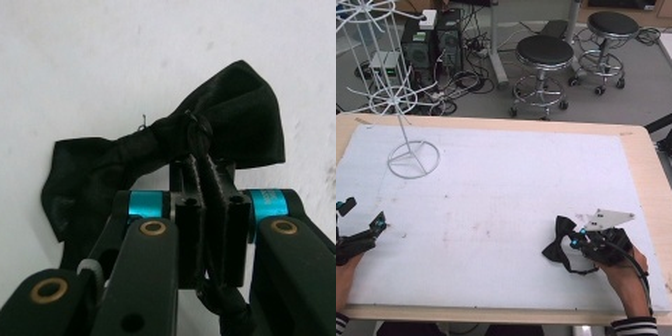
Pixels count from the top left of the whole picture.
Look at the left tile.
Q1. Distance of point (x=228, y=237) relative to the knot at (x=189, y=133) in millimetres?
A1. 40 millimetres

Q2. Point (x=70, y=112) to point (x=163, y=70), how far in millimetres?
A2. 58 millimetres

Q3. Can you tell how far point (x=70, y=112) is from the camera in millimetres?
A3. 157 millimetres

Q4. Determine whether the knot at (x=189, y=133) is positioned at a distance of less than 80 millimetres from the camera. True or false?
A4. false

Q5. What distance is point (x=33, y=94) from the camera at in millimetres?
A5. 161 millimetres

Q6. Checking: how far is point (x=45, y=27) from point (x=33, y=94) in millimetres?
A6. 52 millimetres

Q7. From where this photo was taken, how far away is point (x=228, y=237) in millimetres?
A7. 80 millimetres

